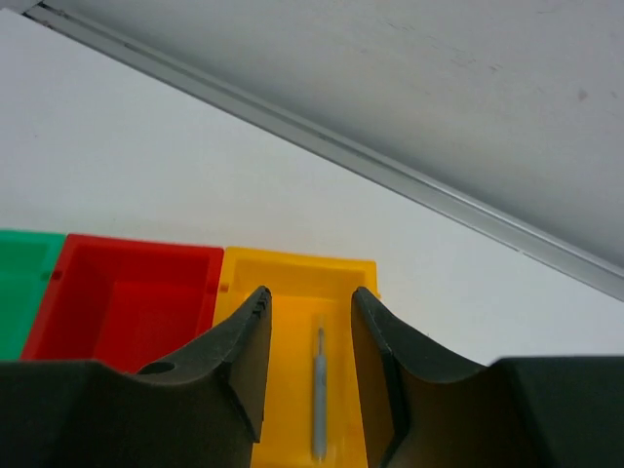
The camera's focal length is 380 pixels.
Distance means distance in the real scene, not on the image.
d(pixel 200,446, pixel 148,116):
46.3 centimeters.
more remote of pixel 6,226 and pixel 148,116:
Pixel 148,116.
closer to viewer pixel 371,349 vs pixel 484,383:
Pixel 484,383.
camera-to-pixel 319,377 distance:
32.1 centimeters.
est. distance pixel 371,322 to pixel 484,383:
6.5 centimeters.
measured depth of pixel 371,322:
10.5 centimeters.
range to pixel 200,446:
6.1 centimeters.
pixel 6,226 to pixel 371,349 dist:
42.3 centimeters.
